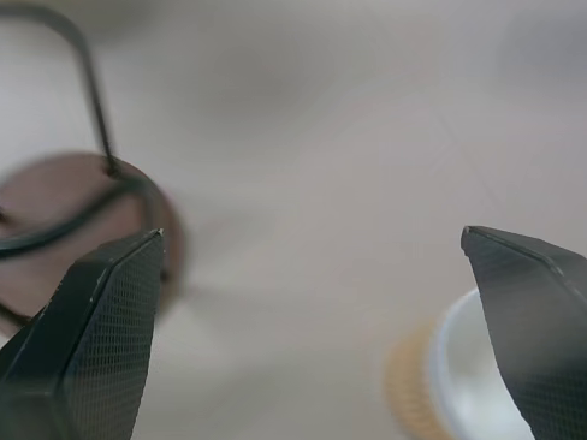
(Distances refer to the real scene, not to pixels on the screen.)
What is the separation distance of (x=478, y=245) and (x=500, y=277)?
0.011 meters

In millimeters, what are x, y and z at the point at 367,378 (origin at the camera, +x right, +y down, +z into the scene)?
(39, 84, 257)

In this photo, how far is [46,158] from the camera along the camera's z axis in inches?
9.83

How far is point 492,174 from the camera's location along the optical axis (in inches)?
13.09

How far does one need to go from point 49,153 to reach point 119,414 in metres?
0.219

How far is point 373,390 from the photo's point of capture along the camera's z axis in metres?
0.255

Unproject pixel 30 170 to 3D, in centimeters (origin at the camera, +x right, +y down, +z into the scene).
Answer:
(-14.1, -2.7, 24.6)

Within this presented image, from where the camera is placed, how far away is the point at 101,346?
0.221 ft

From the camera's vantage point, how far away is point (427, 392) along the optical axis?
0.647 feet

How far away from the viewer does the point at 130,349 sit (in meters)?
0.080

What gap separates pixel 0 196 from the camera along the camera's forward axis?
0.786ft

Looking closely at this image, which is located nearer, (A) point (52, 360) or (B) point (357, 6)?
(A) point (52, 360)

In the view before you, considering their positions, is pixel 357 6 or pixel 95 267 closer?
pixel 95 267

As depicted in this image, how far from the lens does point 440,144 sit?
0.331 meters

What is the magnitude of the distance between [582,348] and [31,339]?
75 millimetres

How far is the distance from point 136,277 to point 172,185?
0.190m

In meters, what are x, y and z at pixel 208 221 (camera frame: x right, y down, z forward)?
(-0.048, 0.001, 0.266)

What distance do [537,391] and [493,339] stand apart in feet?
0.050

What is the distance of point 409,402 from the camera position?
9.10 inches
